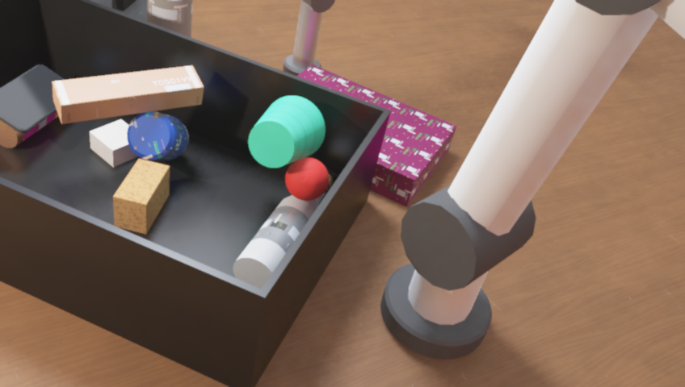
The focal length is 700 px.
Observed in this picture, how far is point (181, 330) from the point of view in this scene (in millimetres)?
774

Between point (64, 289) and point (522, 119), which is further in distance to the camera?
point (64, 289)

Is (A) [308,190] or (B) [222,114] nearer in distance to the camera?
(A) [308,190]

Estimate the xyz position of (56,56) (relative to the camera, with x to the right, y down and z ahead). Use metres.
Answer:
(-0.472, -0.226, 1.160)

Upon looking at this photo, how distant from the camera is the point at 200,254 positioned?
37.26 inches

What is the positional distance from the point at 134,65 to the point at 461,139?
1.905 ft

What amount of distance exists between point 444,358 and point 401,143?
15.14 inches

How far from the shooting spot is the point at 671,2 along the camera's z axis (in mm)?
529

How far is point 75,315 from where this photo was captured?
0.839m

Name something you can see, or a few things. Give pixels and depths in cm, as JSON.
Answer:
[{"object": "box", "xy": [141, 196], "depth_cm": 93.1}, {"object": "cup", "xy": [287, 132], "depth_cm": 90.7}]

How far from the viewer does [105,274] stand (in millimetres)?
768

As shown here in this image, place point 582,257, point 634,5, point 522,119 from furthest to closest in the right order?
point 582,257 → point 522,119 → point 634,5

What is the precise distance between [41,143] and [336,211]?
49.2 centimetres

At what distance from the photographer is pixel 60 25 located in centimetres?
111.8

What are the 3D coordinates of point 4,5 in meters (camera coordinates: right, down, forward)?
(-0.503, -0.281, 1.044)

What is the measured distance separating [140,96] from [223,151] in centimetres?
19.8

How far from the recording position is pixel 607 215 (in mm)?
1180

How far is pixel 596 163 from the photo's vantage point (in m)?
1.297
